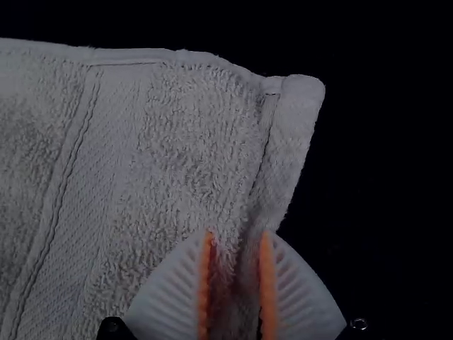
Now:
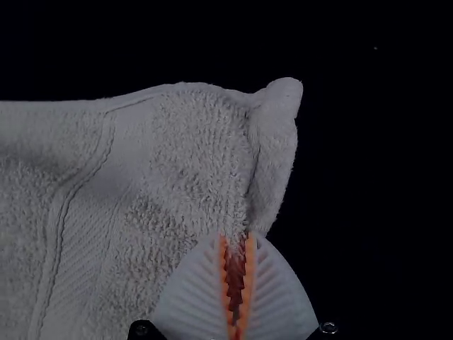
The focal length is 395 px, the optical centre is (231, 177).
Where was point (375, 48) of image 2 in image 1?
out of view
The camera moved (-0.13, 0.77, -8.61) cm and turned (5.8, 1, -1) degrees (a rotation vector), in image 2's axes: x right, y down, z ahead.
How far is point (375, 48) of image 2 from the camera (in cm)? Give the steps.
Same point in image 1: out of view, so can't triangulate
Depth by eye ~ 26.1 cm
